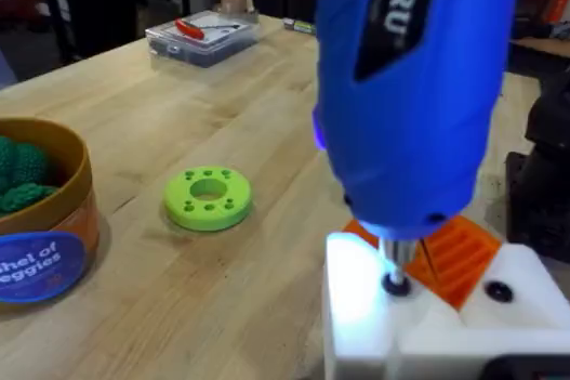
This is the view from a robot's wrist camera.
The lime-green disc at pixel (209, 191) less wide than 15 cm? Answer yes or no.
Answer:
yes
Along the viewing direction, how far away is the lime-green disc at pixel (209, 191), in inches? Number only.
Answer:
16.7
